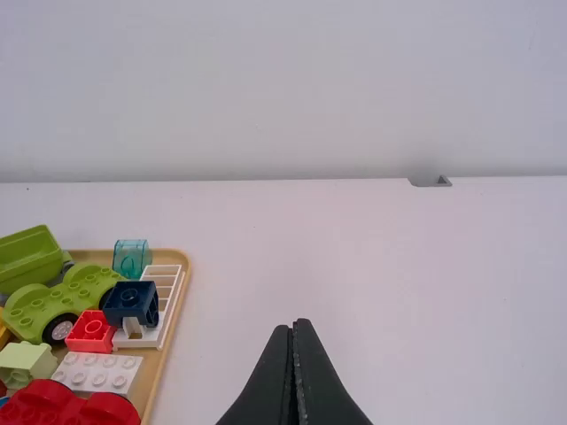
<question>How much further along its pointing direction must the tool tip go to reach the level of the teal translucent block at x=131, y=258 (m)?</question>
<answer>0.241 metres.</answer>
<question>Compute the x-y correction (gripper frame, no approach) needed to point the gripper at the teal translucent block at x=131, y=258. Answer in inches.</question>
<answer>6.8 inches left / 5.1 inches down.</answer>
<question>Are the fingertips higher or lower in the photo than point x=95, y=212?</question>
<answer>Lower.</answer>
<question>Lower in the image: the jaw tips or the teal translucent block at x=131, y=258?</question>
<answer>The jaw tips.</answer>
